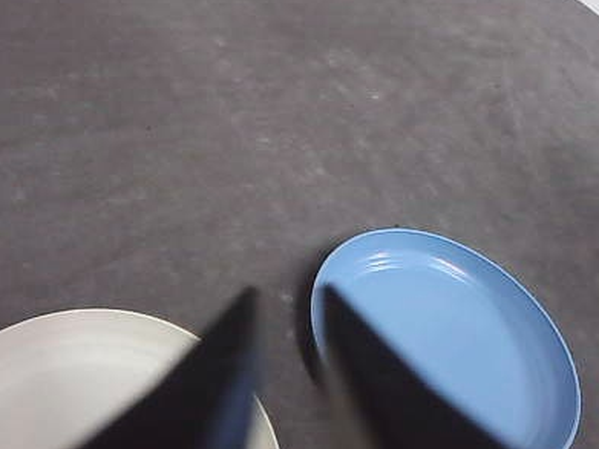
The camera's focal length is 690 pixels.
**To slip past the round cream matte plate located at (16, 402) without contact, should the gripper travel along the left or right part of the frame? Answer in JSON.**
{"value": "right"}

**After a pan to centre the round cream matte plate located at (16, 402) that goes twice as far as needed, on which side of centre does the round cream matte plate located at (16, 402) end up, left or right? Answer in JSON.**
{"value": "right"}

